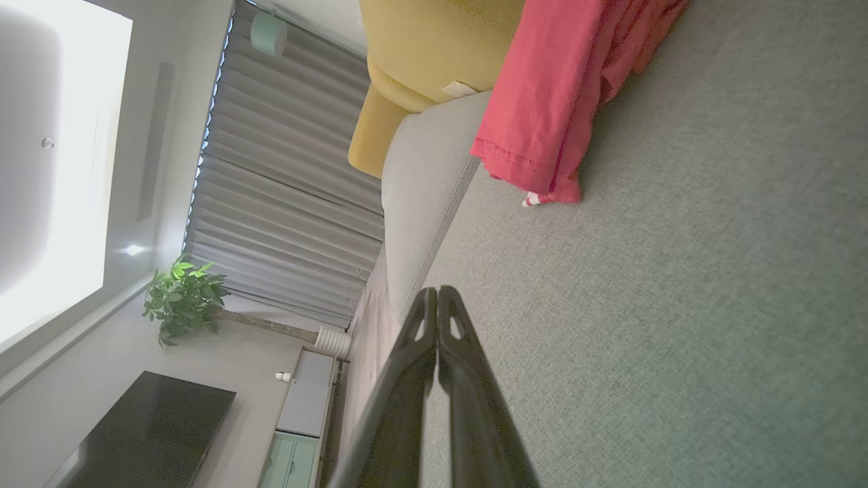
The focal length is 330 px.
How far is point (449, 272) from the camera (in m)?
0.371
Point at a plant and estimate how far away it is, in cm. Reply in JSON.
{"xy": [180, 299], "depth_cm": 300.8}
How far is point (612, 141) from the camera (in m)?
0.200
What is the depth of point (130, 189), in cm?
299.8
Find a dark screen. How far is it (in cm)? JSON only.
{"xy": [146, 434], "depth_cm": 211.6}
